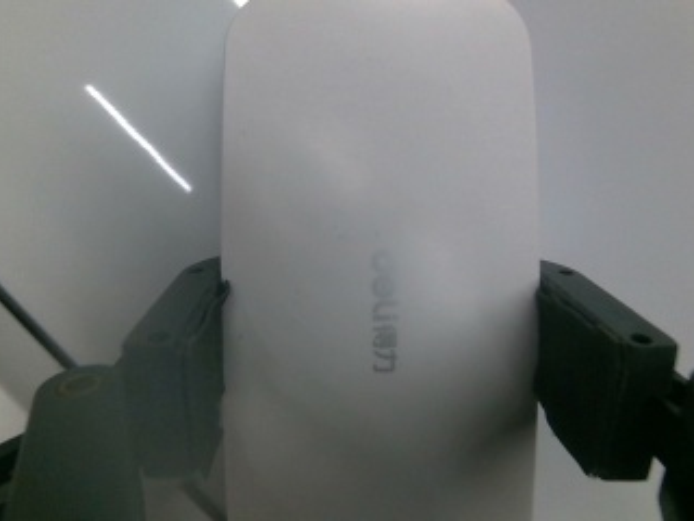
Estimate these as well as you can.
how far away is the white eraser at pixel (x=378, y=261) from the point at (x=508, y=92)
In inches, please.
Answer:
1.6 in.
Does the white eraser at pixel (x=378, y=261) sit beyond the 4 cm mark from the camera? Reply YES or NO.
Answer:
YES.
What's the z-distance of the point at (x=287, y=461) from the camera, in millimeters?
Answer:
89 mm.
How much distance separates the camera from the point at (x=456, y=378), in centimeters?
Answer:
8.8 cm.
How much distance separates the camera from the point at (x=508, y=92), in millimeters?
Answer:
90 mm.
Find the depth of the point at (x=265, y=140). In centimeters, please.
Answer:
8.7 cm.
